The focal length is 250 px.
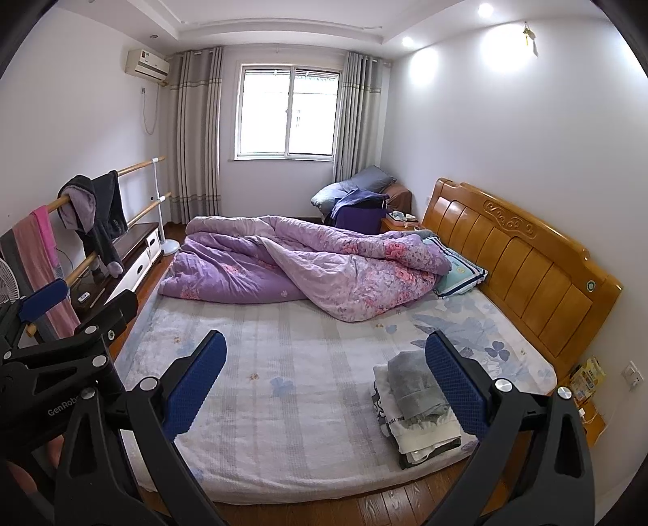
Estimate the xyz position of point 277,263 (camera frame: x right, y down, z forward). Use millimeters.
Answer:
(-255, -1, 1355)

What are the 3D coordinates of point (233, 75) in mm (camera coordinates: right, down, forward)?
(-1217, -2545, 2488)

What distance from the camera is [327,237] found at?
1591 mm

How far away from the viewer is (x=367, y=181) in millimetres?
2907

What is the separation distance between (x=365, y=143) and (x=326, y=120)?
647mm

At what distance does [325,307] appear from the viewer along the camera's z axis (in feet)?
4.016

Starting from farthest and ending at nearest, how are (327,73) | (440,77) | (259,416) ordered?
(327,73) → (440,77) → (259,416)

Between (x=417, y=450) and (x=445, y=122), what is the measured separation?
2.497 metres

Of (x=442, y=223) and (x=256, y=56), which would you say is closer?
(x=442, y=223)

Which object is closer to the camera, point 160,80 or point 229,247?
point 229,247

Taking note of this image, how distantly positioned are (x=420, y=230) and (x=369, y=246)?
0.848 m

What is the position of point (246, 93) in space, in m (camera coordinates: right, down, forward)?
(-1.086, -2.382, 2.771)

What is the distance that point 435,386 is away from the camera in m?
0.640

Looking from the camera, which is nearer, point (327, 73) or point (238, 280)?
point (238, 280)

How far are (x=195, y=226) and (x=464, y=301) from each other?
187.3 cm

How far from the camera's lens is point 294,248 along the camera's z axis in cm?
164.1

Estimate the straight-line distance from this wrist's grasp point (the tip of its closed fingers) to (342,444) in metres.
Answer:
0.749

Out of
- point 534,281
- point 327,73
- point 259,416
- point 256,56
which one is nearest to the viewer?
point 259,416

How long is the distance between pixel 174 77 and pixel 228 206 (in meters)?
2.131

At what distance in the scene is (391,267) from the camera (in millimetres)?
1348

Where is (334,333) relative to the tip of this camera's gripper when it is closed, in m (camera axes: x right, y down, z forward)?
(0.047, 0.282, 0.981)

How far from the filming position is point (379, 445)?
2.098 ft

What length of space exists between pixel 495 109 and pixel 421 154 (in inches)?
46.00

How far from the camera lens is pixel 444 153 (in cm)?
202.7

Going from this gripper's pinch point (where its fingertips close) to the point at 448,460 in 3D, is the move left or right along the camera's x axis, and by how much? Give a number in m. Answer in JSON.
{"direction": "right", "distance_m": 0.418}

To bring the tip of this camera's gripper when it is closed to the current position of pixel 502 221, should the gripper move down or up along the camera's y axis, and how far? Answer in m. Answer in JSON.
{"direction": "up", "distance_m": 0.315}

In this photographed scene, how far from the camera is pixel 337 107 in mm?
2948
